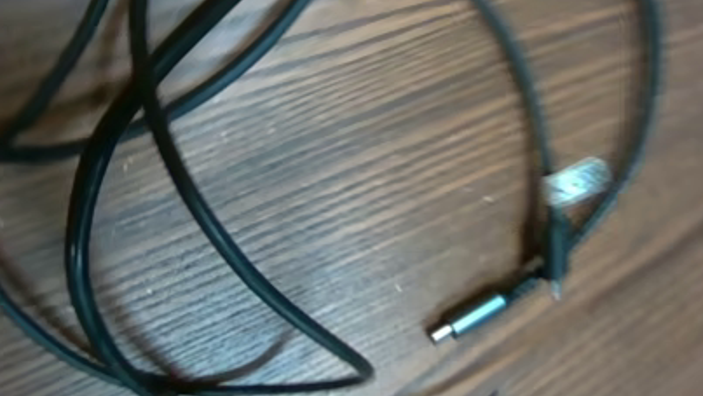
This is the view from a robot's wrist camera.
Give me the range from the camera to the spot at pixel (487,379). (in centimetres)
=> Looks like 21.7 centimetres.
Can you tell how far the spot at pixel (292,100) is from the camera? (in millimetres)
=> Its depth is about 157 millimetres.
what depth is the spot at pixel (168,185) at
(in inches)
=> 5.9 inches or so.
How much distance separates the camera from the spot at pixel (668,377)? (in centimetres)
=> Somewhere near 26.3 centimetres.
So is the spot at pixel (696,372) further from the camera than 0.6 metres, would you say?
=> no
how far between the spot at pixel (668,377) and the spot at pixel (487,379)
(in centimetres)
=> About 10.8 centimetres.
